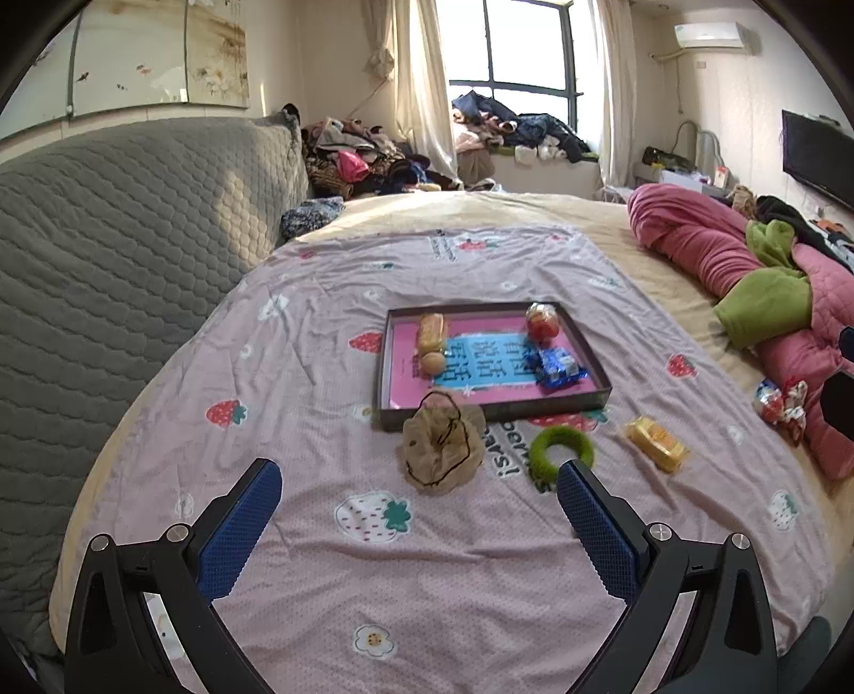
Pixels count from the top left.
How wide is the beige scrunchie from the gripper's point of view? I'd put it at 8.4 cm.
how far away is the grey quilted headboard @ column 212, row 186 from the beige scrunchie @ column 443, row 447 98.6 cm or so.
Which sits further from the lens, the beige scrunchie or the strawberry-print sheet @ column 372, row 584? The beige scrunchie is more distant.
